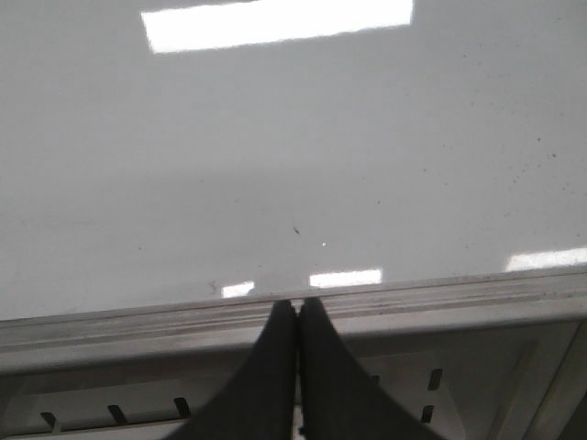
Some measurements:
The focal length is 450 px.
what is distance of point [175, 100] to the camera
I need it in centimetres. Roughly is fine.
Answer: 19cm
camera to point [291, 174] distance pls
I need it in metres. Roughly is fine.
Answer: 0.19m
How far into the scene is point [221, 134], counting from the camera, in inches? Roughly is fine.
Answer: 8in
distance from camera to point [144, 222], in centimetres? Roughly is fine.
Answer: 19cm
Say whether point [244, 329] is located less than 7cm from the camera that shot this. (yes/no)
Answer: No
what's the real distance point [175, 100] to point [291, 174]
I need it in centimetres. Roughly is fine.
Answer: 6cm
